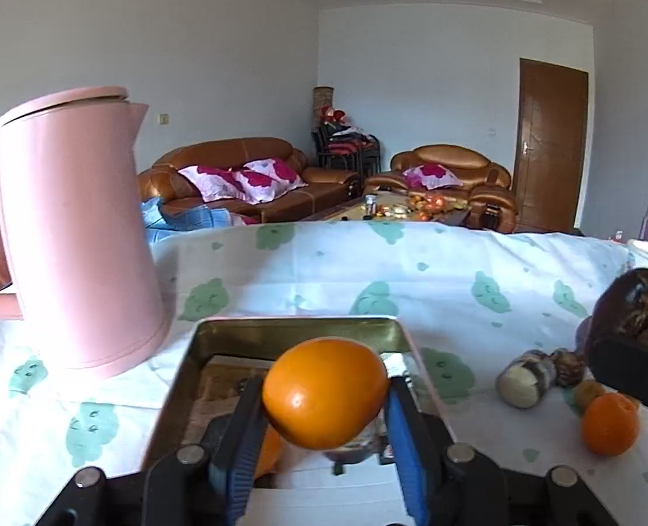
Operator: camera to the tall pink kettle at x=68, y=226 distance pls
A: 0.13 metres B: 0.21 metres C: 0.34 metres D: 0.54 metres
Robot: B: 0.21 metres
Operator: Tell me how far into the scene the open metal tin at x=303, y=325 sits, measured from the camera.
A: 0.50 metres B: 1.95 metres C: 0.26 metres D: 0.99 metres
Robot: C: 0.26 metres
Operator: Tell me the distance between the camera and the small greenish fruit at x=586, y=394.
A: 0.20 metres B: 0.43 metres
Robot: A: 0.20 metres
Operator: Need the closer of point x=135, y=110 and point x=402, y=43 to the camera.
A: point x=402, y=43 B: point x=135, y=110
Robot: B: point x=135, y=110
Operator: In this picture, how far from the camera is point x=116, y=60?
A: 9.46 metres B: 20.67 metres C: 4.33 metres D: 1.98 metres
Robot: D: 1.98 metres
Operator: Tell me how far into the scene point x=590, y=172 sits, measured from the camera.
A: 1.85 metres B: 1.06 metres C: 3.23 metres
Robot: C: 3.23 metres
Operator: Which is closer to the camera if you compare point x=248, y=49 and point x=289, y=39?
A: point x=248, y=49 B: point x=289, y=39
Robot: A: point x=248, y=49
